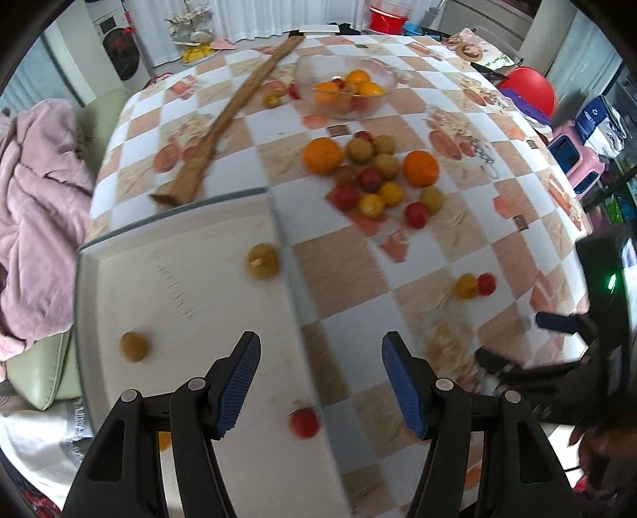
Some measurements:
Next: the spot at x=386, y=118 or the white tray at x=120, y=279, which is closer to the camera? The white tray at x=120, y=279.
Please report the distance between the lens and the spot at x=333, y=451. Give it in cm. 15.9 centimetres.
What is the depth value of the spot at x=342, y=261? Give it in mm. 204 millimetres.
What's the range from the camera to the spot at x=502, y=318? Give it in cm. 19.0 centimetres.
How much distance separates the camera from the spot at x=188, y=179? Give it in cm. 22.1 centimetres.
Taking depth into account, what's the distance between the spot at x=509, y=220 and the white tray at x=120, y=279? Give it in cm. 42.6 centimetres.
